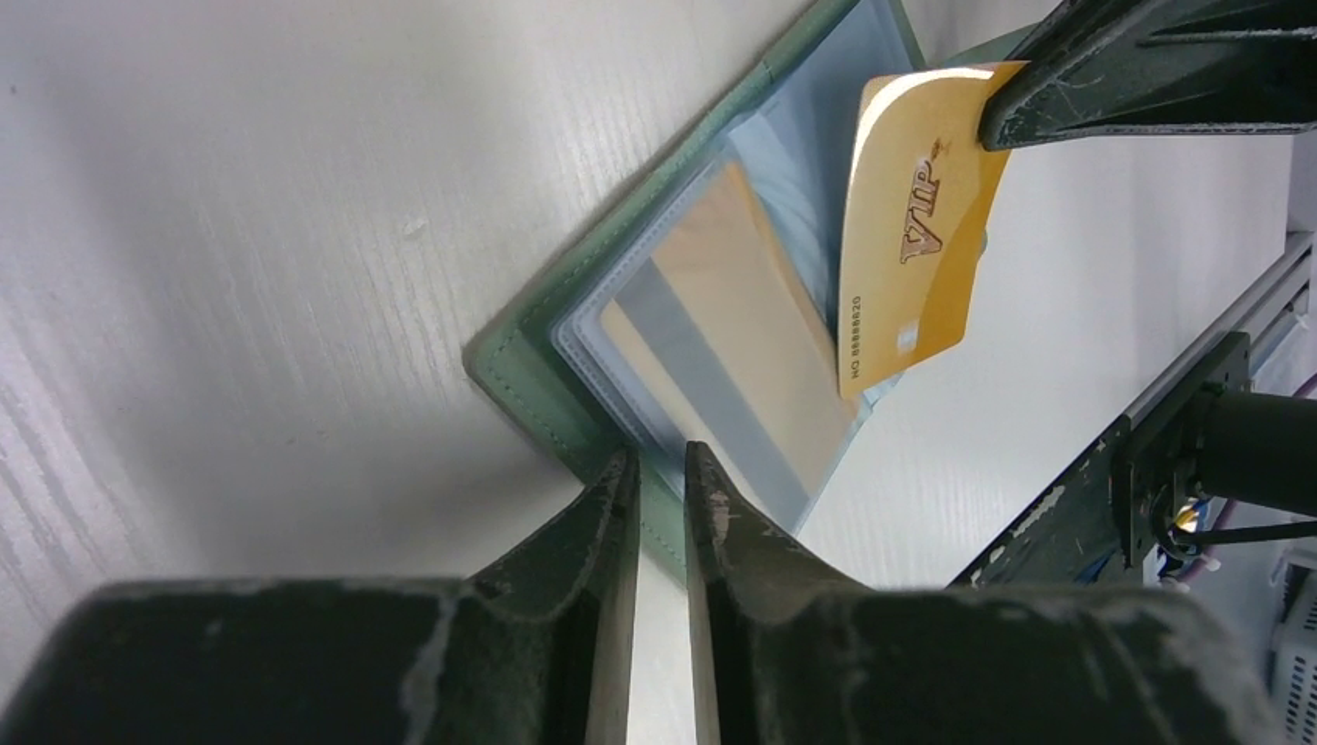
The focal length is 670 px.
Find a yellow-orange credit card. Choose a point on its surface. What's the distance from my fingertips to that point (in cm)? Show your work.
Where the fingertips would meet: pixel (660, 459), depth ≈ 14.9 cm
Yellow-orange credit card: pixel (926, 174), depth ≈ 16.8 cm
Ahead = object depth − fingertip depth = 16.8 − 14.9 = 1.9 cm
Right of the fingertips ≈ 6.6 cm
Down from the fingertips ≈ -6.9 cm
Total distance = √(ahead² + right² + down²) = √(1.9² + 6.6² + (-6.9)²) = 9.7 cm
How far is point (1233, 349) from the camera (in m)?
0.420
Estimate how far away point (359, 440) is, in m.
0.119
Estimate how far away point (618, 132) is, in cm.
14.3
